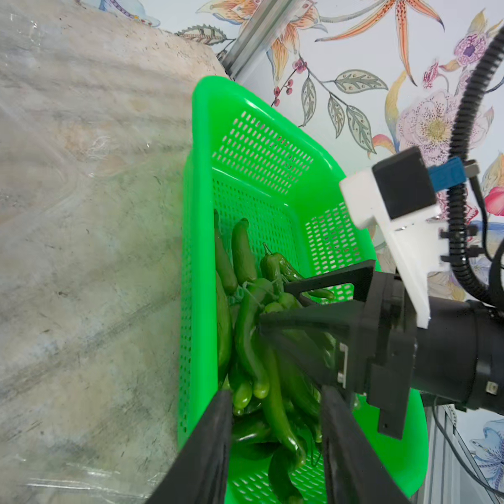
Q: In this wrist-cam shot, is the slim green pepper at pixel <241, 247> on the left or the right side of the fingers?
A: left
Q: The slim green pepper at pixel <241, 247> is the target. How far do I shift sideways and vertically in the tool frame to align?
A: left 3.8 centimetres, down 4.6 centimetres
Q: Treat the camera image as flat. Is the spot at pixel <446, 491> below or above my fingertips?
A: below
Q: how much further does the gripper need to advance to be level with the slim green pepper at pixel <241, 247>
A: approximately 19.8 centimetres
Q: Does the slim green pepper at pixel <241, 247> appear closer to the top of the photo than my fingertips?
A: yes
